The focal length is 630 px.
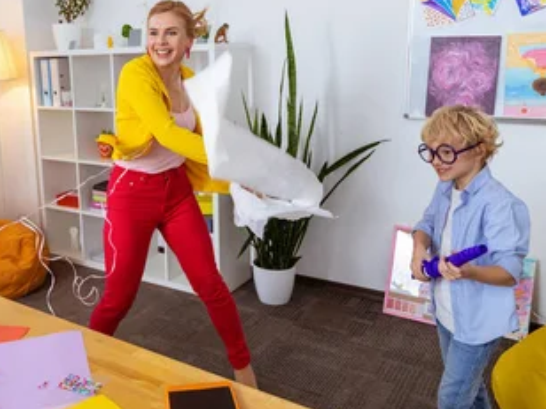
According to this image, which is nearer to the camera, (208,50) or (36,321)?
(36,321)

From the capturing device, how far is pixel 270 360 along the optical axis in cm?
279

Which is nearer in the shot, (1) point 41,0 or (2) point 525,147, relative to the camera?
(2) point 525,147

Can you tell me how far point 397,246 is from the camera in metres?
3.30

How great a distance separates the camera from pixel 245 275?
12.1 feet

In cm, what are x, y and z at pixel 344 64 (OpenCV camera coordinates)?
(37, -73, 330)

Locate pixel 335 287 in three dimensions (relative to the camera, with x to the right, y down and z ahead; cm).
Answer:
(36, 48, 359)

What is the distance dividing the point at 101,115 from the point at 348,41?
1.67 meters

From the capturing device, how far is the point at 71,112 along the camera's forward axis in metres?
4.06

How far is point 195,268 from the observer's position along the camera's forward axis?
213 centimetres

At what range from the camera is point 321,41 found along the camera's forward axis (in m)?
3.33

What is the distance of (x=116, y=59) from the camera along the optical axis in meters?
3.75

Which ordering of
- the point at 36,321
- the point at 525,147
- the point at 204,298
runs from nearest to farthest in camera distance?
the point at 36,321, the point at 204,298, the point at 525,147

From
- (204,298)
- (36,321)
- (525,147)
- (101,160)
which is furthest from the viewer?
(101,160)

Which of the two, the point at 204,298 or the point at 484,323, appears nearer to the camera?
the point at 484,323

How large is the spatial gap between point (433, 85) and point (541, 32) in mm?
521

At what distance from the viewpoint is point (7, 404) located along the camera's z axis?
46.8 inches

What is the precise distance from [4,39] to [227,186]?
231 cm

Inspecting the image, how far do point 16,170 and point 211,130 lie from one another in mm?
3184

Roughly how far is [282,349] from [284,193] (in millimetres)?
1346

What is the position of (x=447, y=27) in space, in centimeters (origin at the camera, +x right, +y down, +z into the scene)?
(82, -84, 300)

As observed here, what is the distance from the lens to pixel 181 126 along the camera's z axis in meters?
2.08

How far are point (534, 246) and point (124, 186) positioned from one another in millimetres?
2015
